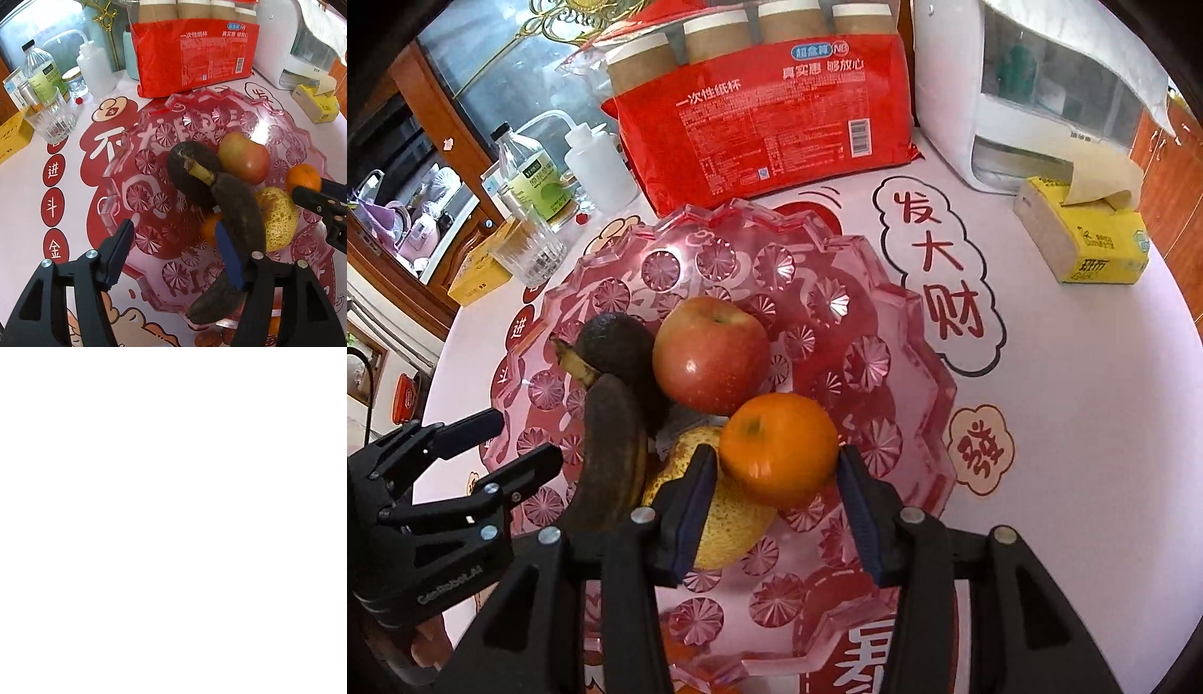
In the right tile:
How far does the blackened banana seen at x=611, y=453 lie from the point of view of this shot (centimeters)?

13.5 centimeters

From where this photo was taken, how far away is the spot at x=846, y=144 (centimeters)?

25.4 centimeters

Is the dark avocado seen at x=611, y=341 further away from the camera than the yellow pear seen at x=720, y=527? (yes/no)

yes

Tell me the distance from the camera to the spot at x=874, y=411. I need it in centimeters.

15.0 centimeters

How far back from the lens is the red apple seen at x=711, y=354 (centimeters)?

16.1 centimeters

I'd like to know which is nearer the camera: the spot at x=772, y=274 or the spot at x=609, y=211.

the spot at x=772, y=274

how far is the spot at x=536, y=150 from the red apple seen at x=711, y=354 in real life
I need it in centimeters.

43.3 centimeters

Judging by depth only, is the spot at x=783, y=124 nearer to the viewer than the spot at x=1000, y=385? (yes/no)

no

